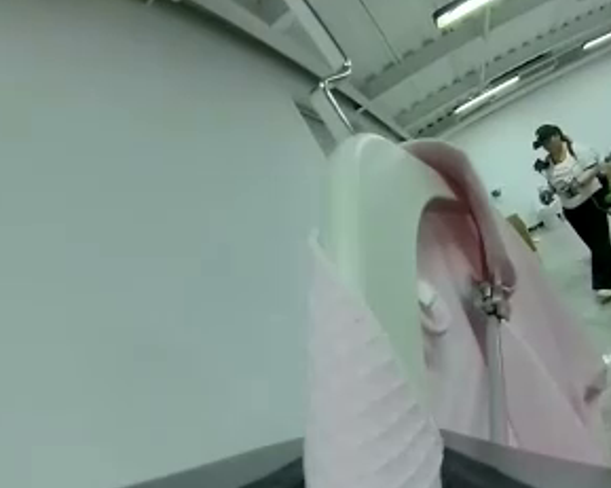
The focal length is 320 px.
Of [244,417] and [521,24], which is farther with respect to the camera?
[521,24]

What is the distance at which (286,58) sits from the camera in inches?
87.49

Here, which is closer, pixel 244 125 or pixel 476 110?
pixel 244 125

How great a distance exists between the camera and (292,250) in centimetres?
117.3

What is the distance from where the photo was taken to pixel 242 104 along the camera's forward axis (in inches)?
54.61

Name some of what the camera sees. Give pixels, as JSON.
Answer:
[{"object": "pink cloth", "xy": [373, 413]}]

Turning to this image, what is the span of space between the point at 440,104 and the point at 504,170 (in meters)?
1.665

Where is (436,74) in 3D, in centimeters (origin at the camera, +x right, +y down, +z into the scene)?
(160.6, -224.8, 370.0)

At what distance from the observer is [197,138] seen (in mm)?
1042

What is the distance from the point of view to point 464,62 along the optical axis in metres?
3.599

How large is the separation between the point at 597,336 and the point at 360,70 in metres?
3.091

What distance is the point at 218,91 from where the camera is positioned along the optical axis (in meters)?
1.282

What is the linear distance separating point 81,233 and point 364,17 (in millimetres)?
2424

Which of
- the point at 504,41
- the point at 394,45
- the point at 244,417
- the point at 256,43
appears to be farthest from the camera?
the point at 504,41

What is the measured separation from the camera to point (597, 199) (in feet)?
6.404

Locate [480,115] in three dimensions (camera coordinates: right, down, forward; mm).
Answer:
(2823, -2239, 4659)

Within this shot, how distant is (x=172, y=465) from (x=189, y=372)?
190 millimetres

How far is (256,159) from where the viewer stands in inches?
50.14
